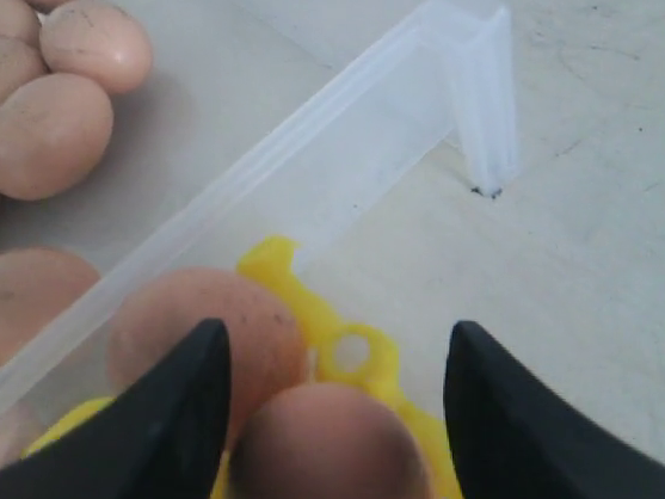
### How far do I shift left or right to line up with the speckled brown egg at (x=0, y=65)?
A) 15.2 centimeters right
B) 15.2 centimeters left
B)

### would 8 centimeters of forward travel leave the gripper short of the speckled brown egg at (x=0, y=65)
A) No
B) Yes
B)

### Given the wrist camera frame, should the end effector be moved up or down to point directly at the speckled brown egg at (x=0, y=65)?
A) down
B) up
B)

